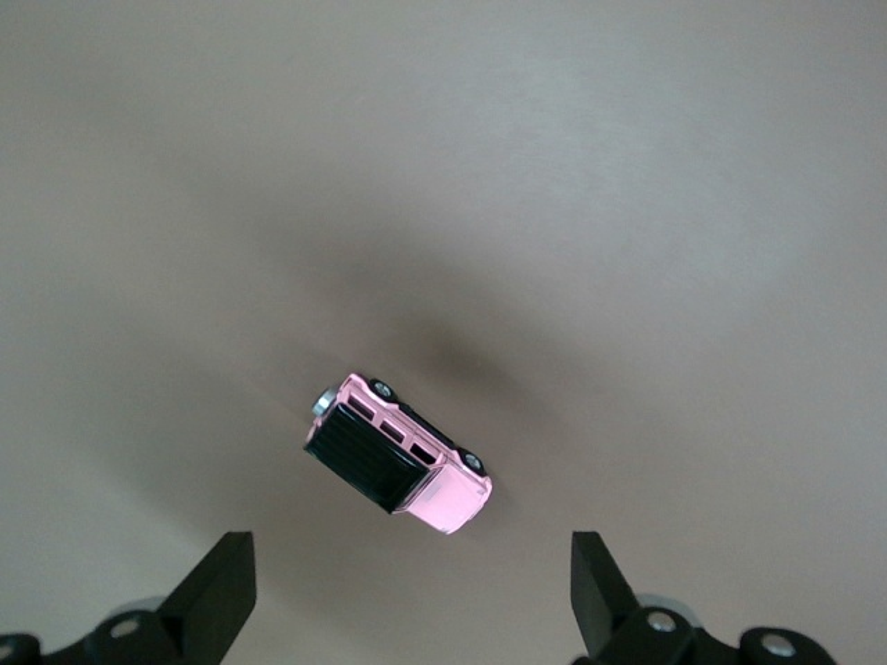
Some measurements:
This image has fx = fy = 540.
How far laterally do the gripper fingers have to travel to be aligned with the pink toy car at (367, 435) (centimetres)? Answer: 4.0 cm left
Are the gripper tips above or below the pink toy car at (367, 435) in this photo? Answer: below
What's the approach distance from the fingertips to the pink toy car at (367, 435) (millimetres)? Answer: 169 mm
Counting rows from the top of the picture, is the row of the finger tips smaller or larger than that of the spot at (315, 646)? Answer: smaller
